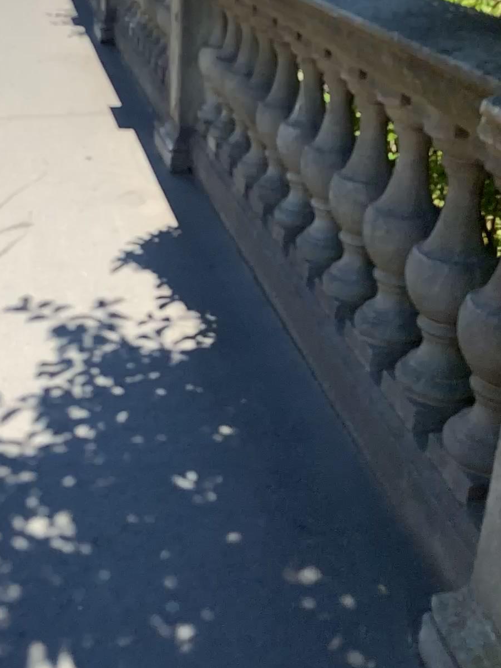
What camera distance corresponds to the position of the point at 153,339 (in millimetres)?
2702

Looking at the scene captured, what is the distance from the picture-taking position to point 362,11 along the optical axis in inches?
76.4

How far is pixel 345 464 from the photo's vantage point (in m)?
2.23

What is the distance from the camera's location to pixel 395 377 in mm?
2121

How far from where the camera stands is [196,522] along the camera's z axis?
79.2 inches

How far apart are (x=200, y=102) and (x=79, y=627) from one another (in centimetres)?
267

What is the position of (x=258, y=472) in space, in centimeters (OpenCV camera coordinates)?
(2, 34, 218)

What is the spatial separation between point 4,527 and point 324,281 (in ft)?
3.74

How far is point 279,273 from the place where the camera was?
2832mm

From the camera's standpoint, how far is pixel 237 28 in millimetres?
3242

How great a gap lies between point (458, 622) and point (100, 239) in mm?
2155

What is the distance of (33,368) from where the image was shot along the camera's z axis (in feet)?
8.27

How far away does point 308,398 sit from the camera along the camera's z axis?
247 centimetres

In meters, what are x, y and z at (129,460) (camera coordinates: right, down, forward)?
(-0.30, 0.31, 2.19)

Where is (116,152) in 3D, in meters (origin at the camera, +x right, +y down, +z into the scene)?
(-0.66, -0.90, 4.25)

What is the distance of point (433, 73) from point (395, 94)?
1.18ft
